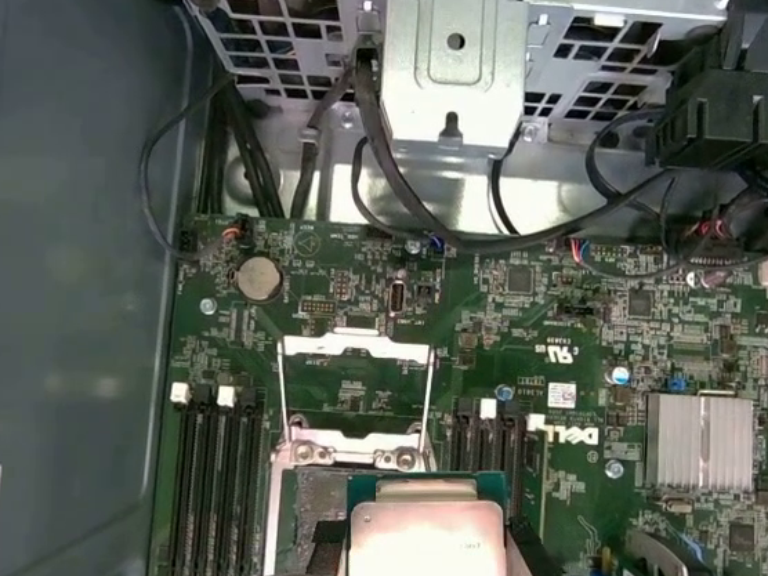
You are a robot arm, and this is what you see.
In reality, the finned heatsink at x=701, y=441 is 1.8 inches wide.
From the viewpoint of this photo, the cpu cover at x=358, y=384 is 10.1 inches away.
